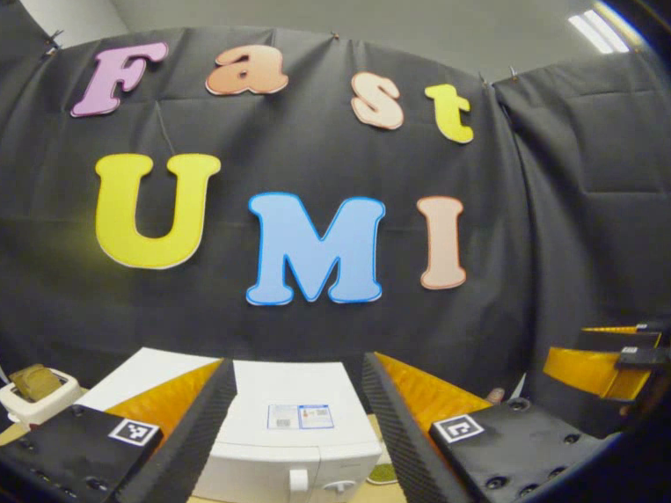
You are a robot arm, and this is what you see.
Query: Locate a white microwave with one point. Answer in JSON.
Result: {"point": [297, 441]}
